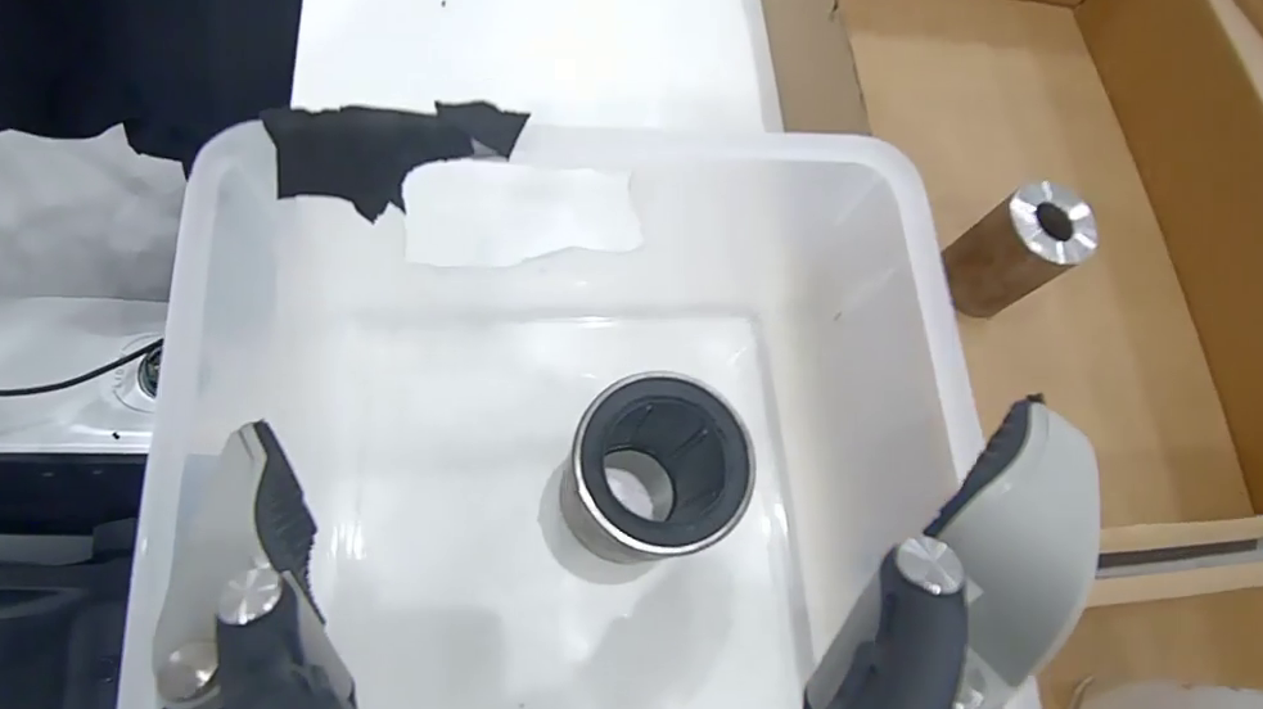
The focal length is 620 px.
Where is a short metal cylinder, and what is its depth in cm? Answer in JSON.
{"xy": [657, 477], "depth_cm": 23.3}
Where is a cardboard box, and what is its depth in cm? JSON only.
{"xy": [1250, 344], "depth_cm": 26.3}
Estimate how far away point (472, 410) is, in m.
0.239
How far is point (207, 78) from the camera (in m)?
0.381
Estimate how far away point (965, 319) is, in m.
0.273
